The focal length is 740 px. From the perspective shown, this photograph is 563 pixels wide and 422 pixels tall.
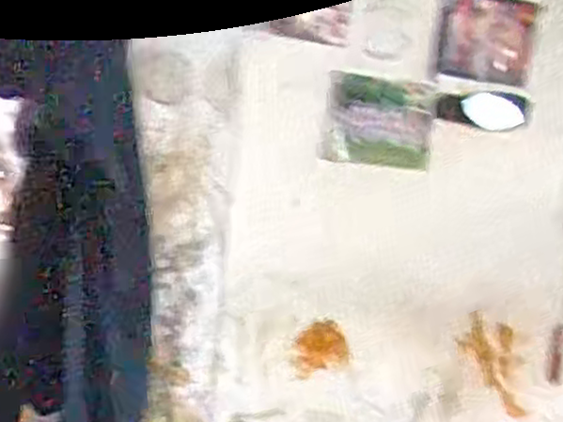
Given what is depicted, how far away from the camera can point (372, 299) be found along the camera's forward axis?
1705mm

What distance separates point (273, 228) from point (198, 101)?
0.342 metres

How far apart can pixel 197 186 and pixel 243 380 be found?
0.462m

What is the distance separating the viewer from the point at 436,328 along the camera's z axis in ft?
5.730

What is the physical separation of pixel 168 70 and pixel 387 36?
46.1cm

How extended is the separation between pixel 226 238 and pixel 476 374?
0.720m

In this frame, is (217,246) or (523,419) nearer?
(217,246)

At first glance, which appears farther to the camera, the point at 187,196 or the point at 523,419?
the point at 523,419

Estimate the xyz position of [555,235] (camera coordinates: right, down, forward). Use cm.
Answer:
(63.3, 5.5, 166.0)

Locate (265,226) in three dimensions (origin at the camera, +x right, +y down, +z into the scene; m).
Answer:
(-0.036, 0.035, 1.687)

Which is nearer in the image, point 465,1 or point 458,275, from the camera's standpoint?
point 465,1

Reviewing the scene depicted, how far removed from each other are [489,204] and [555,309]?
29.5 centimetres

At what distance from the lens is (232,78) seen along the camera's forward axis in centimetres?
155.7

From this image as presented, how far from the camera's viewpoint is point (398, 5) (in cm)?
155.9

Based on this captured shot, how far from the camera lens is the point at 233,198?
1.616 metres

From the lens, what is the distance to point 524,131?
1606 mm

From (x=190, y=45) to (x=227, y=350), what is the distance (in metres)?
0.669

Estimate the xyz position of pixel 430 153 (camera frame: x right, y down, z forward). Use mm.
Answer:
(333, -129, 1642)

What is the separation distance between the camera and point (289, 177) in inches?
65.40

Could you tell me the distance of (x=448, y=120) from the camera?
163.0 cm

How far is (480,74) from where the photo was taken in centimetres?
158.9
